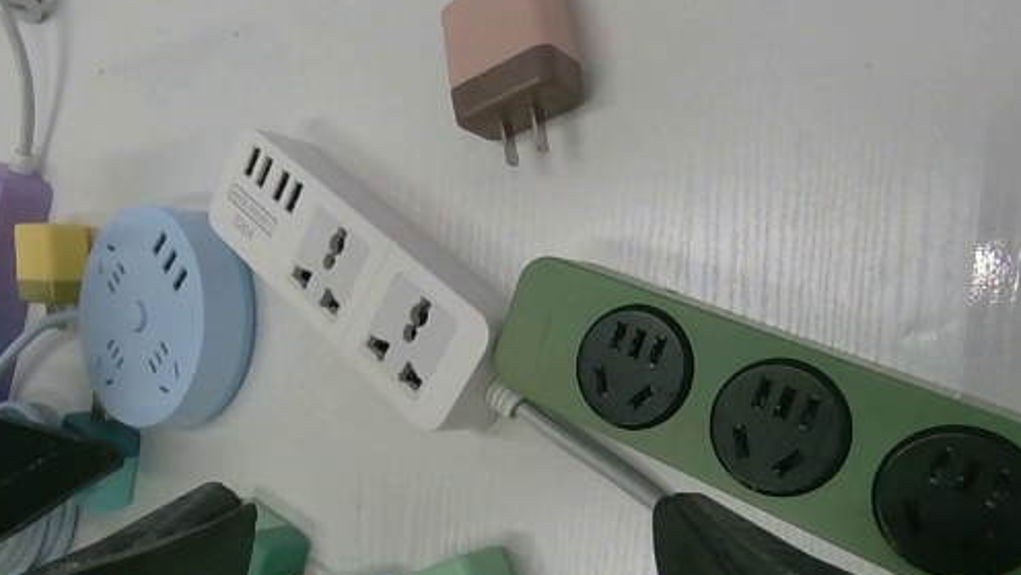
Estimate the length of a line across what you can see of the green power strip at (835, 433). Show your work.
Physical size: about 4.5 cm
Opposite edges: (802, 527), (862, 362)
Size in pixels = sqrt((862 - 802)^2 + (527 - 362)^2) = 176 px
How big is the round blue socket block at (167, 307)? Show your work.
Physical size: about 10.0 cm
Opposite edges: (167, 209), (167, 425)
Size in pixels = 425 - 209 = 216 px
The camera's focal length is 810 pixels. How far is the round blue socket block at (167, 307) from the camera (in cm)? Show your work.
Distance from the camera = focal length * physical size / size in pixels = 810 * 10.0 / 216 = 37.5 cm
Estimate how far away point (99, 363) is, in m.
0.410
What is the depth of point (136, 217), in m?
0.387
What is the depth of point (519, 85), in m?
0.261
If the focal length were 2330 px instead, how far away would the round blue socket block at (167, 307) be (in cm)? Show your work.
Distance from the camera = focal length * physical size / size in pixels = 2330 * 10.0 / 216 = 107.9 cm
